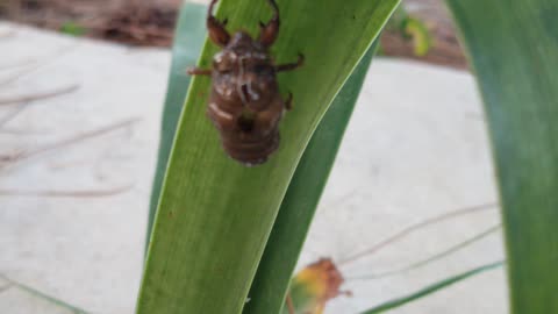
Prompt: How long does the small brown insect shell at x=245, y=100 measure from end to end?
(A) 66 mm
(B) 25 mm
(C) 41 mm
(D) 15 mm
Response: (B) 25 mm

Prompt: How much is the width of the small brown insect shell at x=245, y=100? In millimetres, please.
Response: 13 mm.

